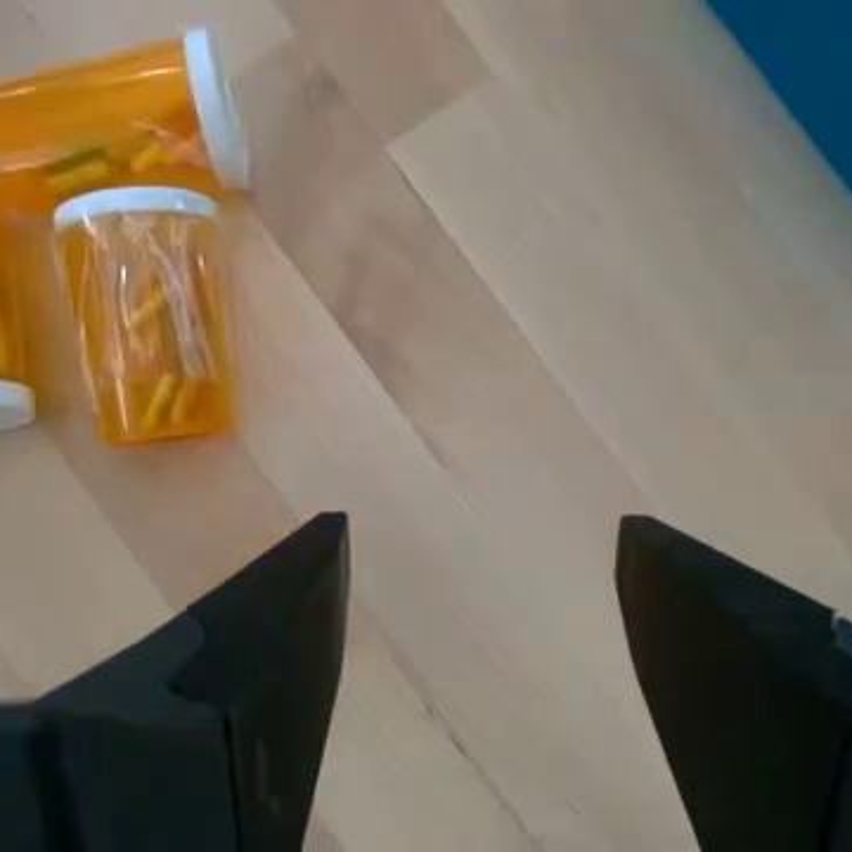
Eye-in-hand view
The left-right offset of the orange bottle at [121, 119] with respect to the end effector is 90 mm left.
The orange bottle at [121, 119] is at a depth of 208 mm.
